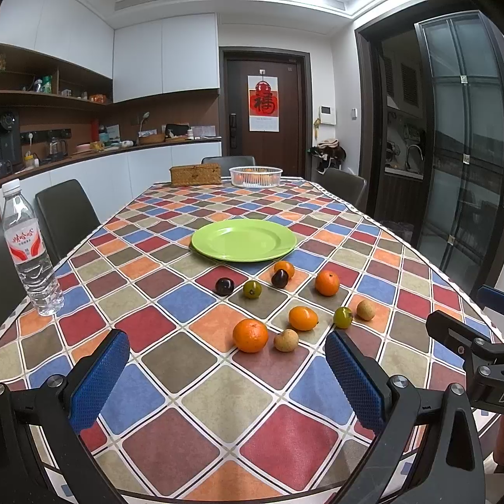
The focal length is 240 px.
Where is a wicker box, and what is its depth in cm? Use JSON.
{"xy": [196, 173], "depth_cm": 111.5}
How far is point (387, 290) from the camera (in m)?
0.343
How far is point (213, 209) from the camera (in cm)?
74.6
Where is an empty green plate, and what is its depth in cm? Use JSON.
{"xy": [244, 239], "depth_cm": 52.2}
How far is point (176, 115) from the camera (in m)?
2.023
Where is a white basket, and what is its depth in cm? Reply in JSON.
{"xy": [256, 176], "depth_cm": 100.9}
